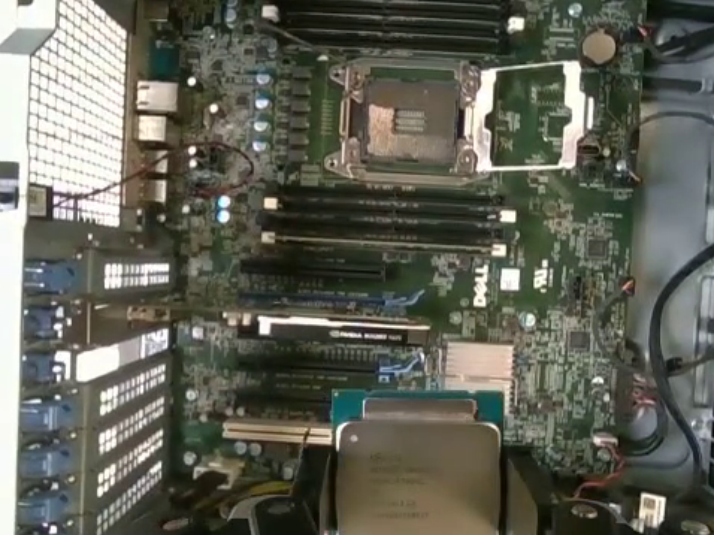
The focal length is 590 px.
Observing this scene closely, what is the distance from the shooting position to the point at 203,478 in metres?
0.360

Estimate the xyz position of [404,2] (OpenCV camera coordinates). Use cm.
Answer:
(2.9, -16.4, 37.0)

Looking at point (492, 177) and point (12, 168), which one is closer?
point (12, 168)

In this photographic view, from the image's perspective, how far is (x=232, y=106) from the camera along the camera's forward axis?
1.230ft

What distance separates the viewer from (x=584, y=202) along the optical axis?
36.8 centimetres

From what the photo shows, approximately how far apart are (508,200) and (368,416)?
0.247 m

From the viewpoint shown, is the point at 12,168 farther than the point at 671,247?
No

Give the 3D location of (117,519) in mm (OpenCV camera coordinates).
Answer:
(-126, 132, 306)

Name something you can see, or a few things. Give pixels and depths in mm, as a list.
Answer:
- green motherboard (550, 266): 369 mm
- cpu (417, 490): 152 mm

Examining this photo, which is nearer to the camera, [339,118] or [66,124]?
[66,124]

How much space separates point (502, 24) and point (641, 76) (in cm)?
9.4

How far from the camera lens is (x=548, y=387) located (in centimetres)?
36.9

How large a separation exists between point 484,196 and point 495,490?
9.55 inches

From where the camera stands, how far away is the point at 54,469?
0.257 metres

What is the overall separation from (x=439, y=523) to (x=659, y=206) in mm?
308

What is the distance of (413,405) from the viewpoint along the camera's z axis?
0.517ft

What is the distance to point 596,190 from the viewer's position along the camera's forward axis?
368mm

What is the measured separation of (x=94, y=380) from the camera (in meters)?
0.278
